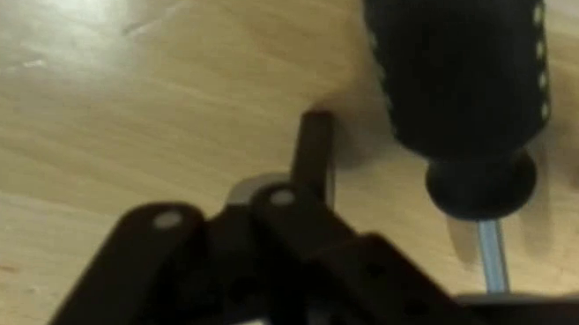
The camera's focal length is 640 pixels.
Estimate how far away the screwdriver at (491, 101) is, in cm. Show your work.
Real span ≈ 3.3 cm
Endpoints: (389, 115), (548, 94)
Span in pixels = √((548 − 389)² + (115 − 94)²) = 160 px
Depth = focal length × real span / span in pixels = 640 × 3.3 / 160 = 13.2 cm
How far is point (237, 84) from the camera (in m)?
0.155
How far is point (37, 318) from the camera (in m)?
0.215
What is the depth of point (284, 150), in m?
0.164
